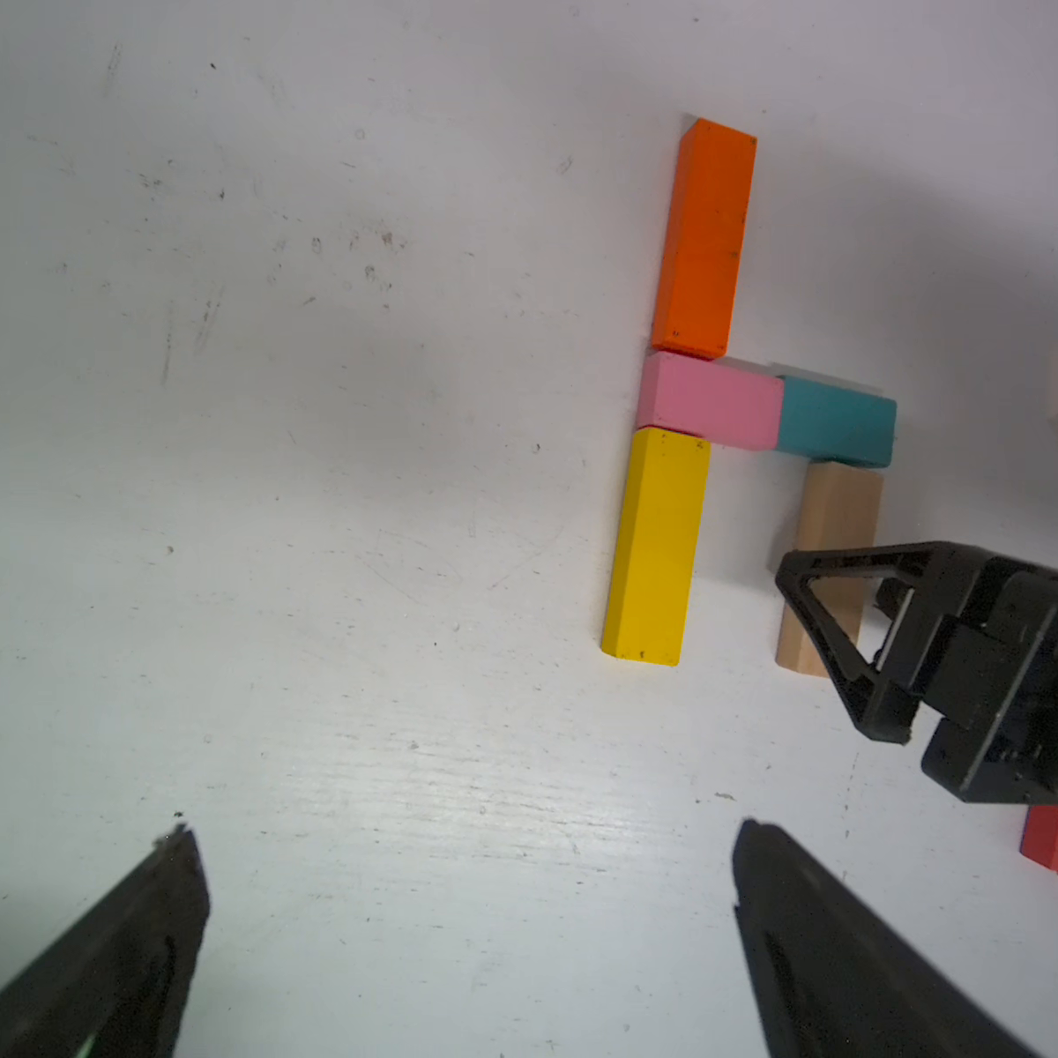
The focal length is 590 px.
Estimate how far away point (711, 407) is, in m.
0.24
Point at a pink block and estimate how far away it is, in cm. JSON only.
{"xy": [704, 398], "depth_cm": 24.3}
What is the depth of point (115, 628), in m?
0.21
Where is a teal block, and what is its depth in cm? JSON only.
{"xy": [838, 424], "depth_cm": 25.7}
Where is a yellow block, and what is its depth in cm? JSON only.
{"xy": [668, 457], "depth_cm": 24.0}
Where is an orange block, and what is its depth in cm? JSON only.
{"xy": [715, 152], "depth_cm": 24.4}
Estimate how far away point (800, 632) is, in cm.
25.7
